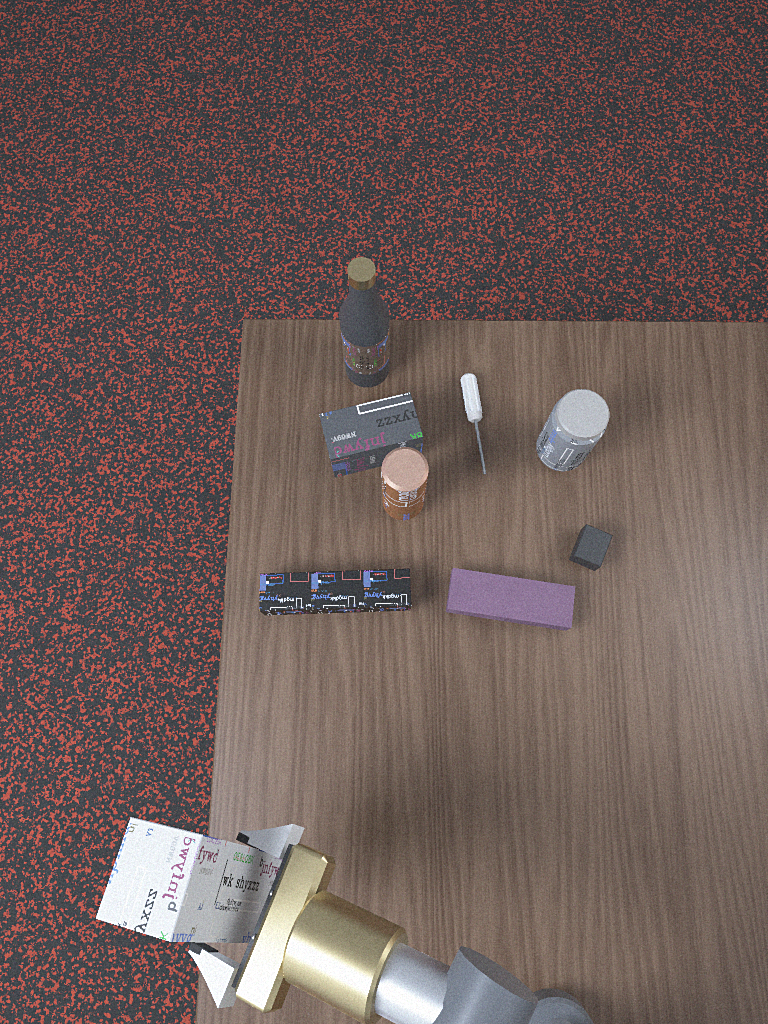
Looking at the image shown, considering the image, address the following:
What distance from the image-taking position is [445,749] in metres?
0.894

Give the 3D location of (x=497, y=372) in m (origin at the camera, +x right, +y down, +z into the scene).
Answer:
(0.154, -0.189, 1.025)

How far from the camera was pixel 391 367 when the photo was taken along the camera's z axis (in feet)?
3.373

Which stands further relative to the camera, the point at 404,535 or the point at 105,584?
the point at 105,584

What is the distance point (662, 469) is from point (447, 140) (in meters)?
1.409

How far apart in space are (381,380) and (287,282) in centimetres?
100.8

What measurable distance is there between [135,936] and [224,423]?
1107 millimetres

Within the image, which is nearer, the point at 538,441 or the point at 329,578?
the point at 329,578

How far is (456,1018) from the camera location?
52.7 cm

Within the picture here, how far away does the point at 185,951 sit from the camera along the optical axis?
1.502 metres

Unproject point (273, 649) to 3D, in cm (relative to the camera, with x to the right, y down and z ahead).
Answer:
(-13.6, 16.9, 92.7)

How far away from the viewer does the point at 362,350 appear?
0.918 meters

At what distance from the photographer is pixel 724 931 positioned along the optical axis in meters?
0.840

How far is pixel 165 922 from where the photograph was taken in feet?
1.805

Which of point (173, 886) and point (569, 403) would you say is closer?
point (173, 886)

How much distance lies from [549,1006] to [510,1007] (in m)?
0.330

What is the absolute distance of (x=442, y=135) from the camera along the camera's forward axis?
2.024 metres
